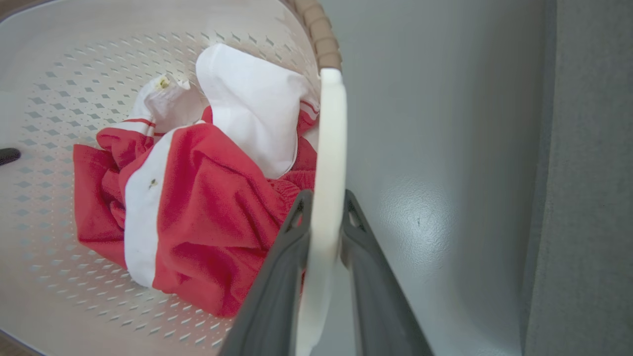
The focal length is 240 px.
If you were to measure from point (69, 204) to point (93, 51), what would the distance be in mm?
138

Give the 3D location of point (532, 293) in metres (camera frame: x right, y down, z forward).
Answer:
(0.166, 0.091, 0.180)

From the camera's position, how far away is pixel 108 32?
164mm

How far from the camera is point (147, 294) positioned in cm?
18.9

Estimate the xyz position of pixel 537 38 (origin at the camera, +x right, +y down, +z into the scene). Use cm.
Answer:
(20.5, -12.8, 21.6)

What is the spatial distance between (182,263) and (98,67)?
0.593ft

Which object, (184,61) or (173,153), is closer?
(173,153)

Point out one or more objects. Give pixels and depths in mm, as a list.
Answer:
- crumpled red-and-white garment (207, 198): 133 mm
- laundry basket (74, 74): 186 mm

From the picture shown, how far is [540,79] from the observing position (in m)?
0.214

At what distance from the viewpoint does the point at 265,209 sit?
0.143m

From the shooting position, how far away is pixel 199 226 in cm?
12.9

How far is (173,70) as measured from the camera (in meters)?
0.201

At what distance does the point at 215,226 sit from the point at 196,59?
14.0cm

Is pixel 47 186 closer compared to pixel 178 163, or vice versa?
pixel 178 163

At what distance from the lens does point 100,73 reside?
0.193 metres

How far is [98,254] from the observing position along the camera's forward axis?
0.207m

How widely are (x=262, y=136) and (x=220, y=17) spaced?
8.4 cm
